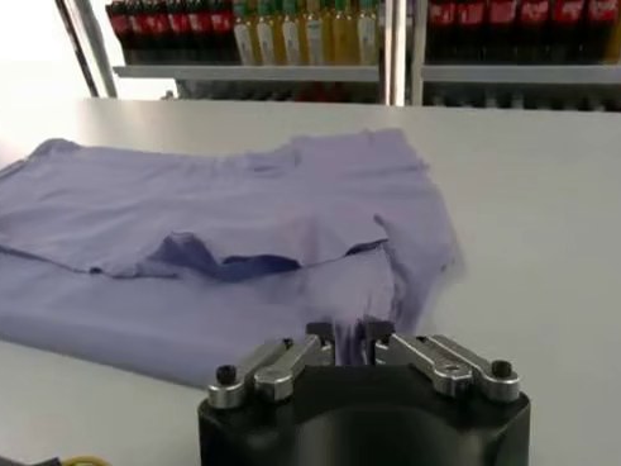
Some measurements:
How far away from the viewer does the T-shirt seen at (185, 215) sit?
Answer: 42.6 centimetres
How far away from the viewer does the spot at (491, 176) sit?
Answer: 44.8 centimetres
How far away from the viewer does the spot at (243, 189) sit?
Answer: 46.4 centimetres
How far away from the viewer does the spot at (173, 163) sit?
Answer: 53.6 centimetres
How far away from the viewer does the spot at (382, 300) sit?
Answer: 29.2 centimetres
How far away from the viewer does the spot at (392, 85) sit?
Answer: 103.0 centimetres
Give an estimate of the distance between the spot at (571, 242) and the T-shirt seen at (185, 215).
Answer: 35.8 centimetres
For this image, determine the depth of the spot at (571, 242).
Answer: 34.4 centimetres
